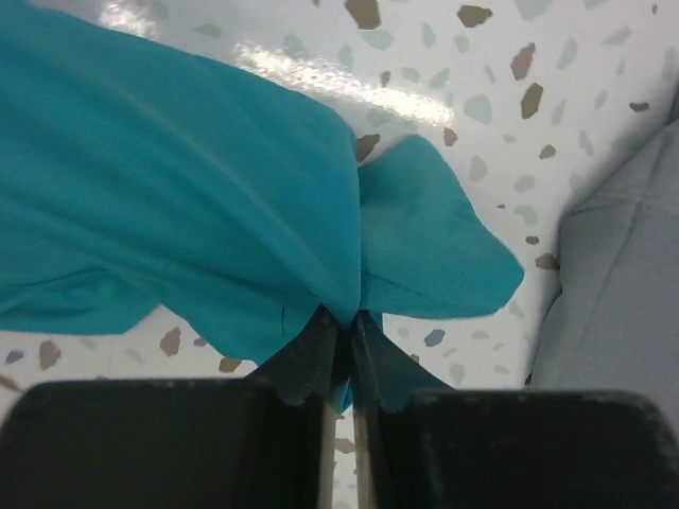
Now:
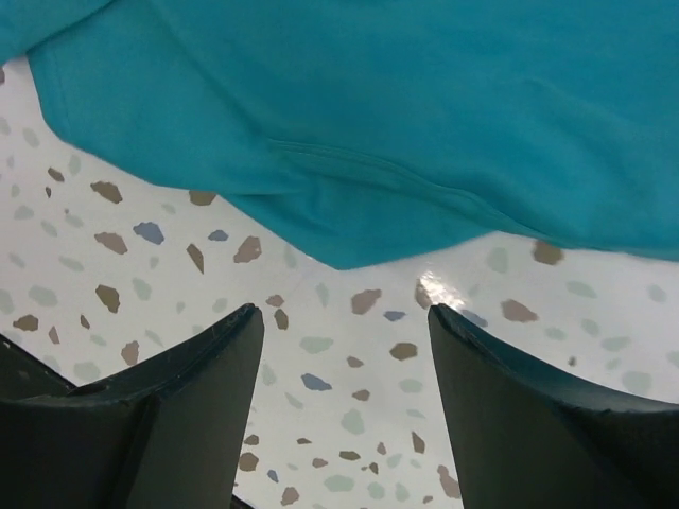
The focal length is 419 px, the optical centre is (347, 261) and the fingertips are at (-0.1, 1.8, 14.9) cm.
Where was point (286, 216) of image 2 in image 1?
[47, 314]
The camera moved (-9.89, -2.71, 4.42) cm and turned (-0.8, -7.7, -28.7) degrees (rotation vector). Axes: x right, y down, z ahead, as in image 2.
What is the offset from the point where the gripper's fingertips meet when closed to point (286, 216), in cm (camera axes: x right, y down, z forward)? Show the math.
Same point in image 1: (47, 314)
Lens distortion: small
Without the rotation = (47, 314) rotated by (0.8, 7.7, 28.7) degrees = (135, 179)
Shift in x = 135 - 286 = -151 px
Pixels from centre = 135 - 347 = -212 px
Depth = (focal length * move right - pixels from centre * move ahead) / shift = (419 * (-9.89) - (-212) * 4.42) / (-151) = (-4143.91 - (-937.04)) / (-151) = -3206.87 / (-151) = 21.2 cm
Right of the camera = (x - centre x) * depth / focal length = (286 - 347) * 21.2 / 419 = -3.1 cm
Down from the camera = (y - centre y) * depth / focal length = (216 - 261) * 21.2 / 419 = -2.3 cm
From the fingertips = (right, down, depth) - fingertips = (-3.1, -2.3, 21.2) - (-0.1, 1.8, 14.9) = (-3.0, -4.1, 6.3) cm
Between the fingers? no
